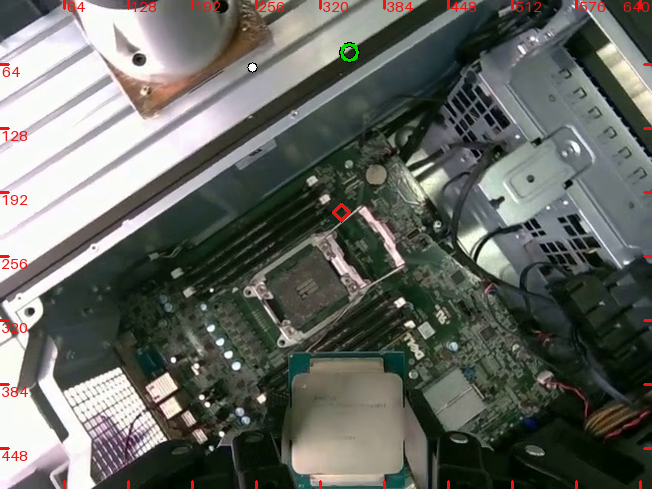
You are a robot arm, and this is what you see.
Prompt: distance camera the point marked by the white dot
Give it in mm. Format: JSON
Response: {"estimate_mm": 415}

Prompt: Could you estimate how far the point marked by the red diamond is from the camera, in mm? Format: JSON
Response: {"estimate_mm": 382}

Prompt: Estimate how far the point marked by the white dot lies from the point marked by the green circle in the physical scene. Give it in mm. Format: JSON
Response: {"estimate_mm": 213}

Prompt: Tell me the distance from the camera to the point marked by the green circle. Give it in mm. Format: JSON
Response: {"estimate_mm": 236}

